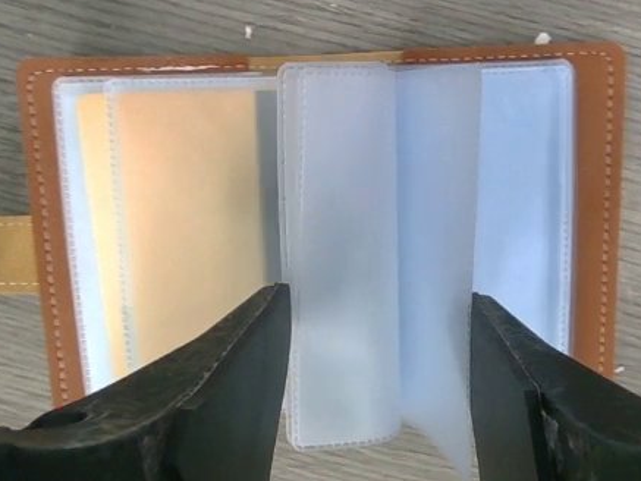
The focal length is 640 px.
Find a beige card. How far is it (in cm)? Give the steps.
Pixel: (187, 131)
Edge pixels: (123, 229), (263, 218)
Size in pixels = √((263 − 123)² + (229 − 218)²) = 140 px
Actual size ≈ 3.8 cm
Distance from the camera = focal length × actual size / size in pixels = 640 × 3.8 / 140 = 17.4 cm
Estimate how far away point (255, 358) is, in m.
0.12
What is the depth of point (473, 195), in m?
0.16
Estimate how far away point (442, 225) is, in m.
0.16
